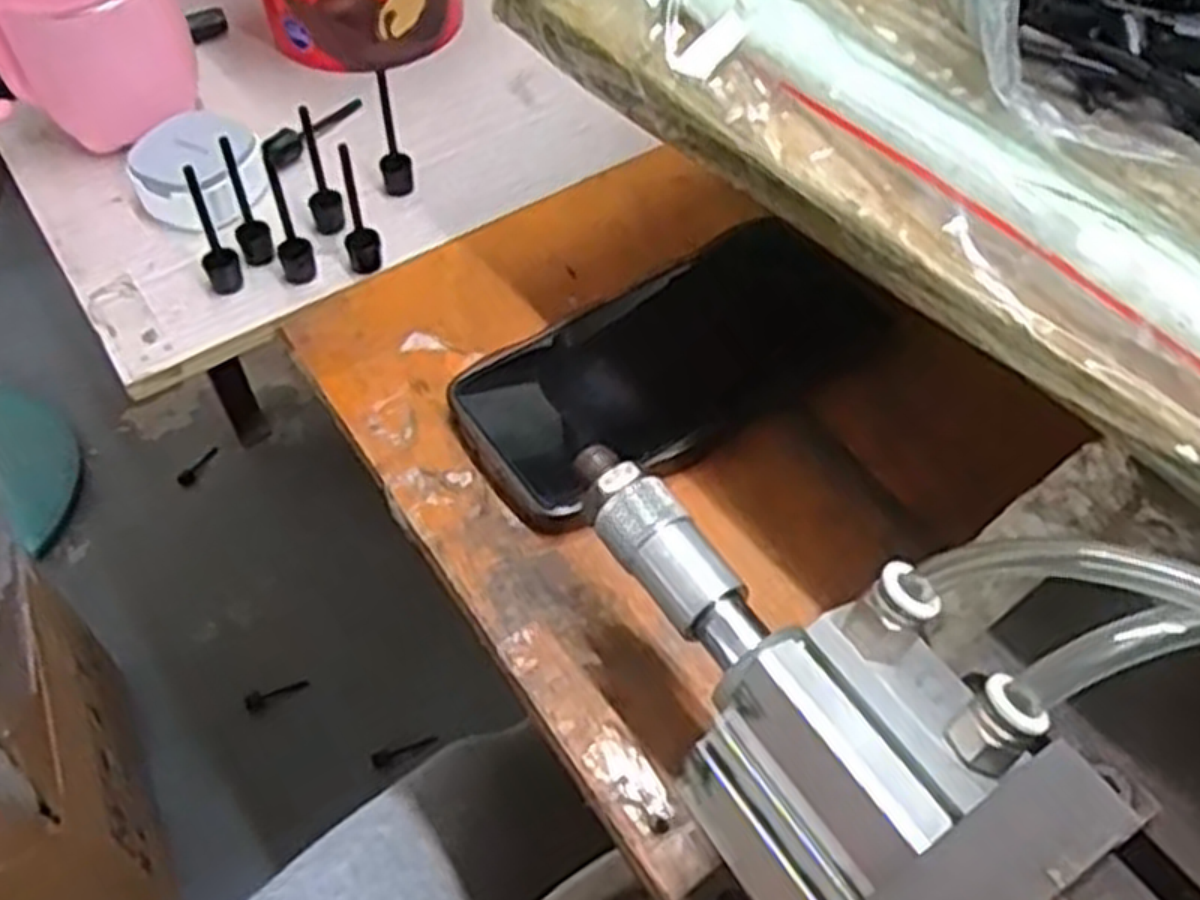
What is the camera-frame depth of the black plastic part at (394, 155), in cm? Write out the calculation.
Opposite edges: (382, 70), (400, 198)
True size parallel to the image plane ≈ 5.9 cm
Size in pixels = √((400 − 382)² + (198 − 70)²) = 129 px
Focal length ≈ 1080 px
Depth = focal length × true size / size in pixels = 1080 × 5.9 / 129 = 49.4 cm
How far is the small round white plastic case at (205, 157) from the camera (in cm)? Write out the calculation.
Opposite edges: (127, 171), (264, 171)
True size parallel to the image plane ≈ 6.4 cm
Size in pixels = 264 − 127 = 137 px
Depth = focal length × true size / size in pixels = 1080 × 6.4 / 137 = 50.5 cm
